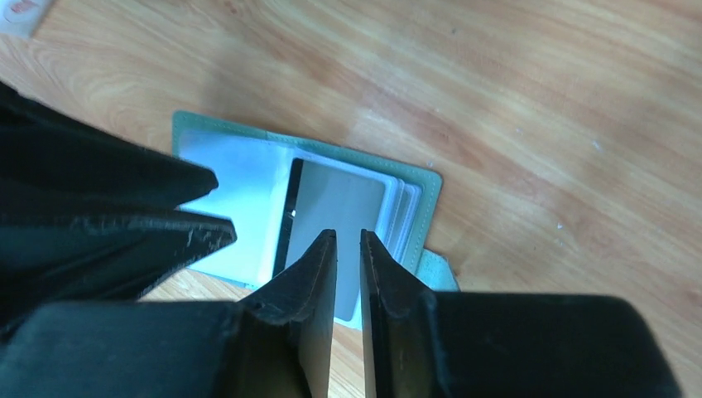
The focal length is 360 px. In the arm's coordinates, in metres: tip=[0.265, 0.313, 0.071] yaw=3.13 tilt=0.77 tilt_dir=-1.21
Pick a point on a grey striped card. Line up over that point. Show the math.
Grey striped card: at (331, 199)
Where the gripper would land: (367, 215)
Offset right in the image ≈ -0.020 m
Offset up in the image ≈ 0.009 m
Image right, in the arm's axes = (cos(yaw), sin(yaw)) = (cos(3.13), sin(3.13)) = (-1.000, 0.012)
Image up, in the arm's axes = (-sin(yaw), cos(yaw)) = (-0.012, -1.000)
Move = offset right × image right + offset up × image up = -0.020 × (-1.000, 0.012) + 0.009 × (-0.012, -1.000) = (0.020, -0.009) m
New position = tip + move = (0.265, 0.313) + (0.020, -0.009) = (0.285, 0.304) m
Distance to move = √(0.020² + (-0.009)²) = 0.022 m
Lined up before the move (within 0.02 m)? 0.022 ≥ 0.02, so no
